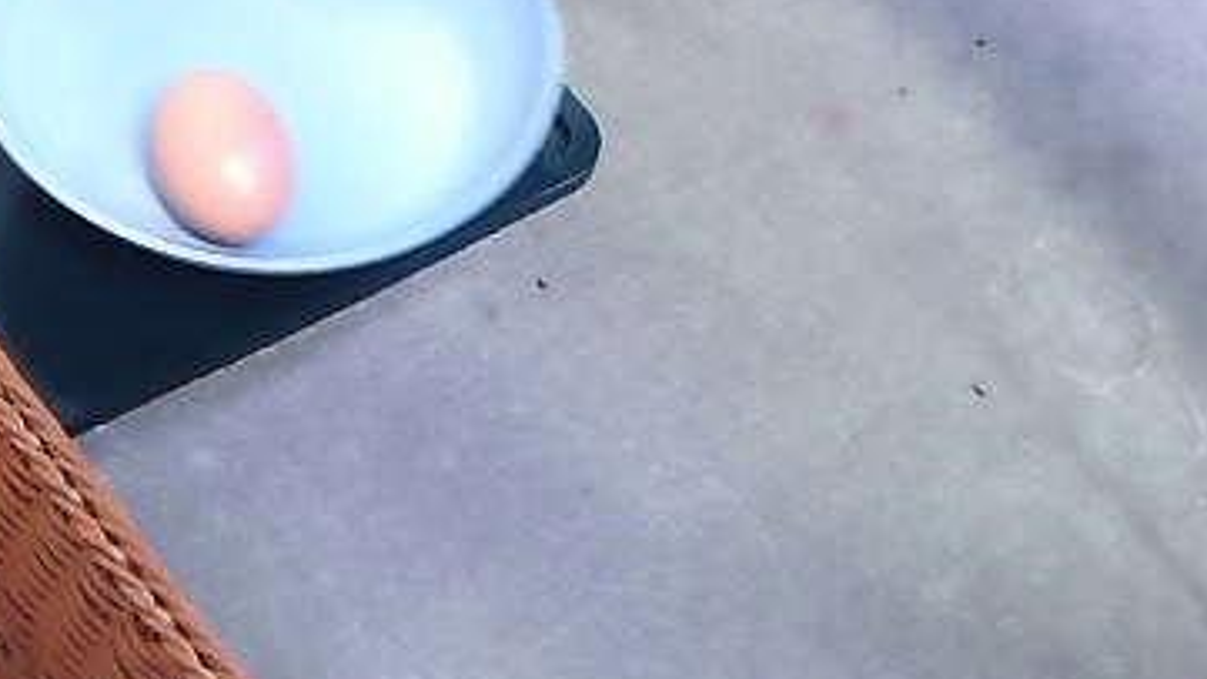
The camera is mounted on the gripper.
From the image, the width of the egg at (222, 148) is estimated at 5.0 centimetres.
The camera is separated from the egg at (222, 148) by 53.7 centimetres.
